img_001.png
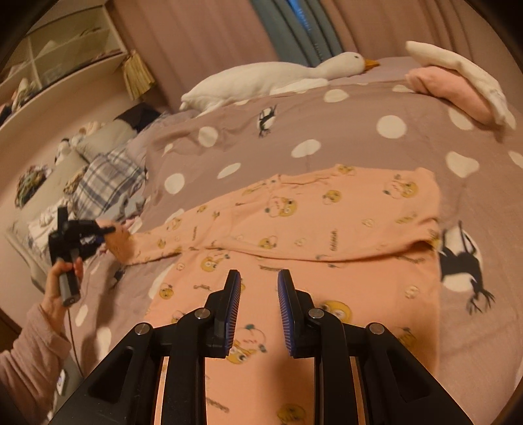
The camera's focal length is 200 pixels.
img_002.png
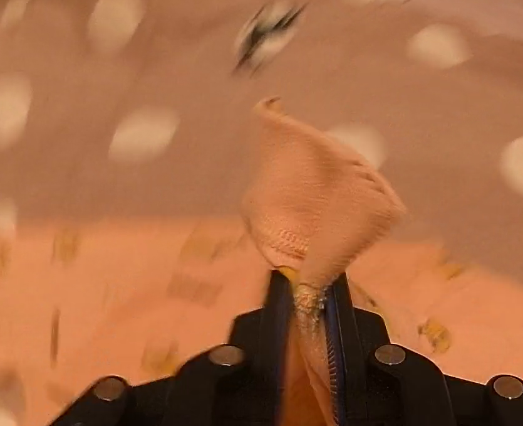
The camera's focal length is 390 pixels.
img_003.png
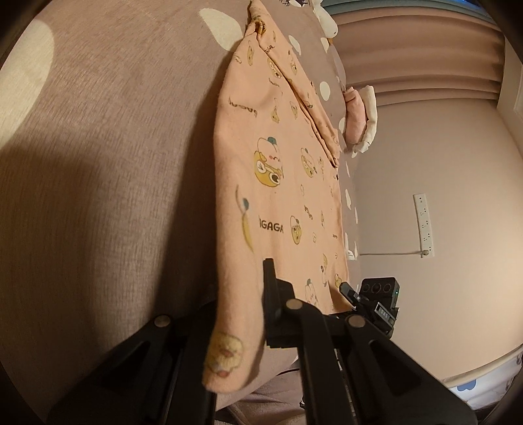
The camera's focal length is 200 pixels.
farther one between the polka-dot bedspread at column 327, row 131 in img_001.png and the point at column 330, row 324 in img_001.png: The polka-dot bedspread at column 327, row 131 in img_001.png.
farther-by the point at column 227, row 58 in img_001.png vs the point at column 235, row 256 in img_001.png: 74 centimetres.
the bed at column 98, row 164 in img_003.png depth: 6 centimetres.
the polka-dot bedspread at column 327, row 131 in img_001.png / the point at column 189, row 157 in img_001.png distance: 42 centimetres.
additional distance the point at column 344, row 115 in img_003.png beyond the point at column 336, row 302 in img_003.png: 39 centimetres.
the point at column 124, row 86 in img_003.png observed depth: 7 centimetres.
